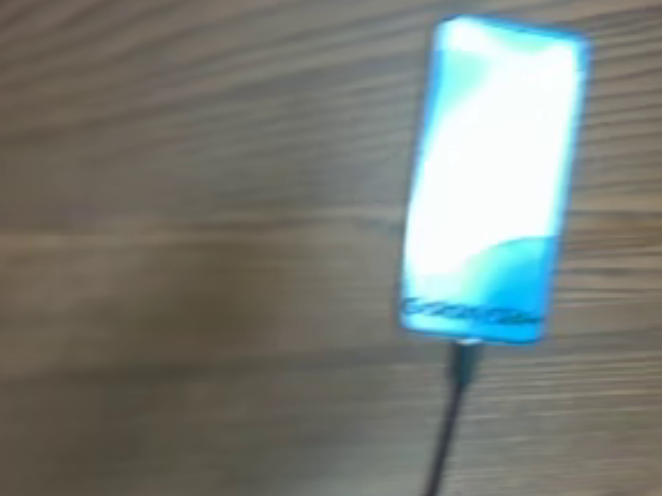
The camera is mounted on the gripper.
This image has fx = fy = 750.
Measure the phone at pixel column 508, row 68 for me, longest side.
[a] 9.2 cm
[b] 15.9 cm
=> b
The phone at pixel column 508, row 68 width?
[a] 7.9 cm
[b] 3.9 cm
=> a
